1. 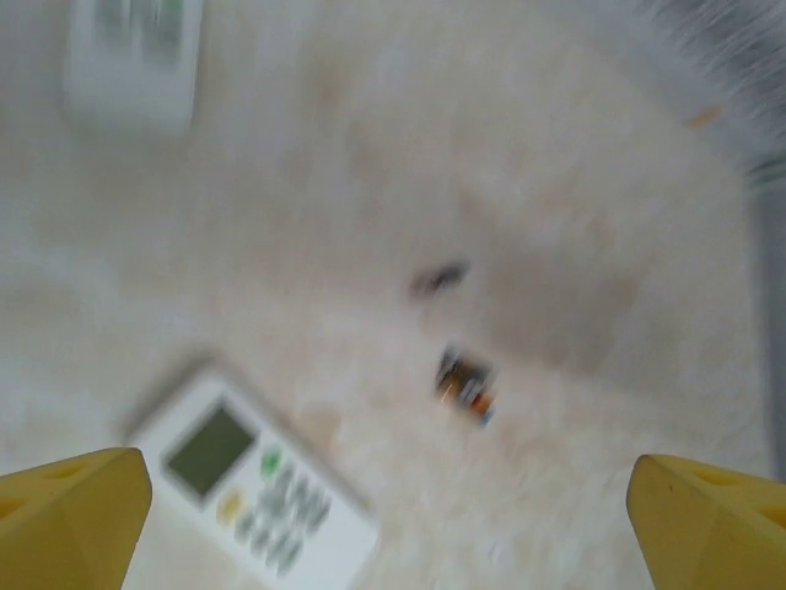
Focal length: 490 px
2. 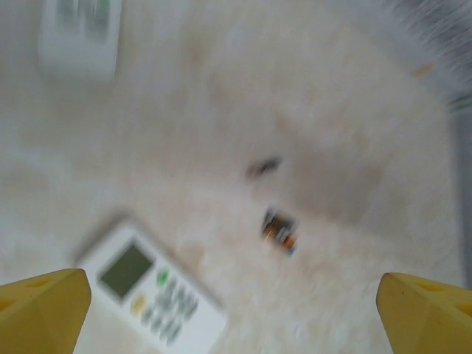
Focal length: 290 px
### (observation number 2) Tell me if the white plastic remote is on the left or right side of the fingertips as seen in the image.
Left

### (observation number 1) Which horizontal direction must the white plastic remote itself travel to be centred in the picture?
Right

